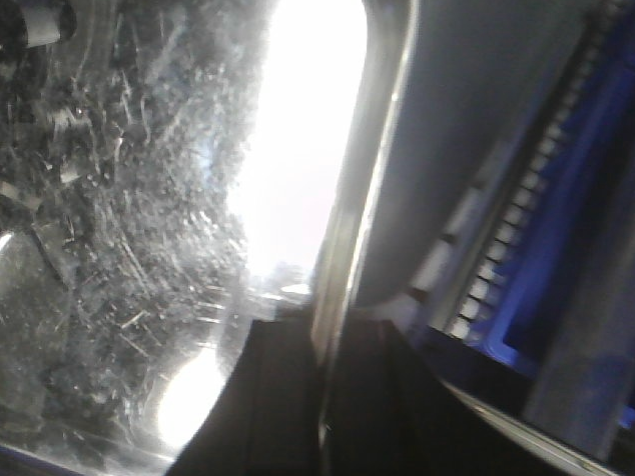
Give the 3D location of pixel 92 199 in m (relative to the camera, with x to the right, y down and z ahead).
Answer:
(-0.092, -0.016, 0.203)

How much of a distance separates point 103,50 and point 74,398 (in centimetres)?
15.4

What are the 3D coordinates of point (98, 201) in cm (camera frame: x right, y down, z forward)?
(-8.9, -1.5, 20.3)

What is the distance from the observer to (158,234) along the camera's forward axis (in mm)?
206

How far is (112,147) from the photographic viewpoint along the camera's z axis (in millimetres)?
197

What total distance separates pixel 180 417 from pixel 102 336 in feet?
0.172

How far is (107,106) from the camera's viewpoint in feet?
0.629

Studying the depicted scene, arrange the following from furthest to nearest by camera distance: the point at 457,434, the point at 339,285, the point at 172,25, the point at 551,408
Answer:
the point at 551,408, the point at 172,25, the point at 339,285, the point at 457,434

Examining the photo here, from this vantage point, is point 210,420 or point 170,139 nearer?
point 210,420

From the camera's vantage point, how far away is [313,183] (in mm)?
197

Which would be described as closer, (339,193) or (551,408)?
(339,193)

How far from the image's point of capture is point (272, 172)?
0.198 metres

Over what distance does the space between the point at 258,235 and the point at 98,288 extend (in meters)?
0.073

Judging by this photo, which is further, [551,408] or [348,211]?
[551,408]

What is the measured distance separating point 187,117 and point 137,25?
3.7cm

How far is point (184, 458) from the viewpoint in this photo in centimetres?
7.1

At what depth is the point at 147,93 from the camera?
0.189 meters

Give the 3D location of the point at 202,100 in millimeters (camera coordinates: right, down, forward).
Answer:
(-44, -53, 189)

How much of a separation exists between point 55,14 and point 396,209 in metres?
0.170

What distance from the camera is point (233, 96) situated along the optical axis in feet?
0.619

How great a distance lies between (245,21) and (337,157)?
6.0cm

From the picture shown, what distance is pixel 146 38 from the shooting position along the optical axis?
182mm

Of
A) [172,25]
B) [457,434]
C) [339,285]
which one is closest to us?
[457,434]
